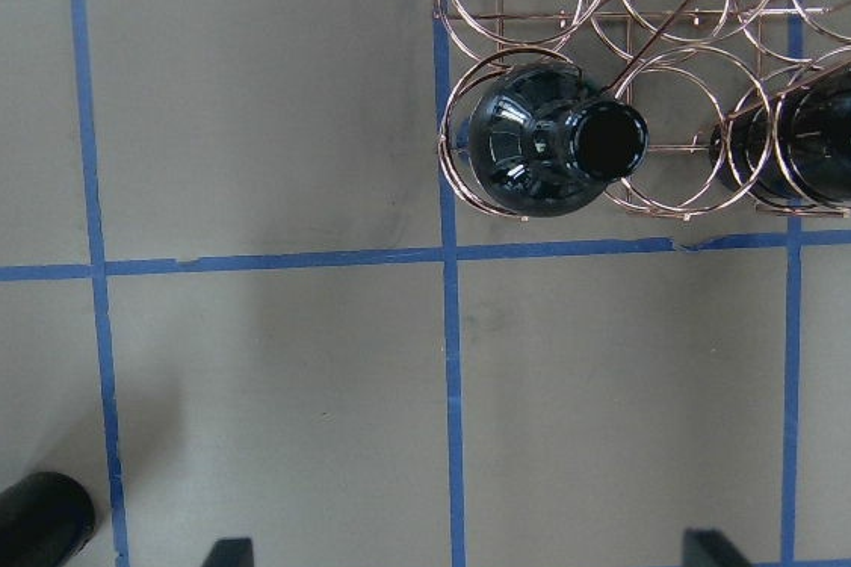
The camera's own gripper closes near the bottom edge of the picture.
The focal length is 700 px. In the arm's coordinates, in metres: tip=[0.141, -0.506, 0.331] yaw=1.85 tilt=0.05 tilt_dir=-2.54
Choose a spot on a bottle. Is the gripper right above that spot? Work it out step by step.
Bottle: at (540, 170)
Spot straight below the gripper: (437, 350)
Offset right in the picture ≈ 0.042 m
Offset up in the picture ≈ 0.101 m
Picture right, in the arm's axes = (cos(yaw), sin(yaw)) = (cos(1.85), sin(1.85)) = (-0.276, 0.961)
Picture up, in the arm's axes = (-sin(yaw), cos(yaw)) = (-0.961, -0.276)
Move = offset right × picture right + offset up × picture up = 0.042 × (-0.276, 0.961) + 0.101 × (-0.961, -0.276) = (-0.109, 0.012) m
Goal = tip + move = (0.141, -0.506) + (-0.109, 0.012) = (0.032, -0.494) m
Length of the move = √((-0.109)² + 0.012²) = 0.110 m
Lined up (within 0.02 m)? 0.110 ≥ 0.02, so no
